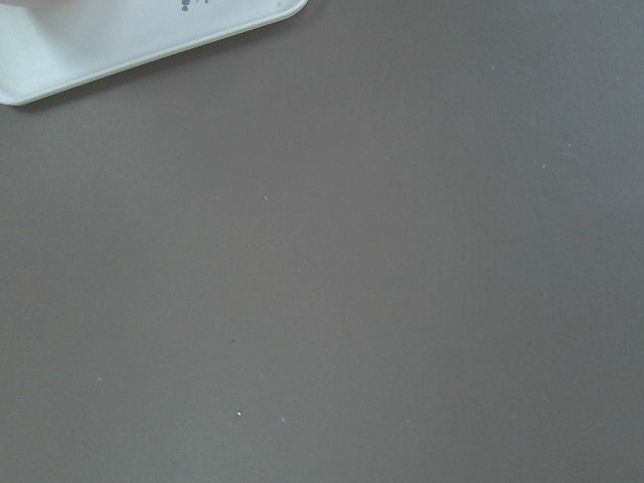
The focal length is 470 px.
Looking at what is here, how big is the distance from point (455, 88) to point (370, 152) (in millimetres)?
83

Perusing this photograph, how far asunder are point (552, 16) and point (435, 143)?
0.13 meters

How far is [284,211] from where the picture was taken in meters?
0.39

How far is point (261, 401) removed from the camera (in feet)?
1.27

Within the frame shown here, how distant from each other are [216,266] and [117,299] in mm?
92

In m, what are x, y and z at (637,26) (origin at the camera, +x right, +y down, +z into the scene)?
(0.243, -0.168, 0.358)

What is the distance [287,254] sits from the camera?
1.260ft

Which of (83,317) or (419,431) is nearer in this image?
(419,431)

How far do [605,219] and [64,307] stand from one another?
0.45 metres

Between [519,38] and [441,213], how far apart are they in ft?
0.49

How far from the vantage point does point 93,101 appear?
40.2 cm

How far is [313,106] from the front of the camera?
383mm

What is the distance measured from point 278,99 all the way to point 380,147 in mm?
94

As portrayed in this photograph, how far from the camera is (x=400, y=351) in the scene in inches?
14.74

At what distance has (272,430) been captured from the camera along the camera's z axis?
1.262ft

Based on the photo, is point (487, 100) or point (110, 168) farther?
point (110, 168)

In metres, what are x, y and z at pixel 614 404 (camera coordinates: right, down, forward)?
(0.224, 0.123, 0.358)

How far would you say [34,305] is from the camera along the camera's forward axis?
40.6 centimetres

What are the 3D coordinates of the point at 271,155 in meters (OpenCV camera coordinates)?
(-0.042, -0.073, 0.386)

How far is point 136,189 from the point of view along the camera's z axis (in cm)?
39.8
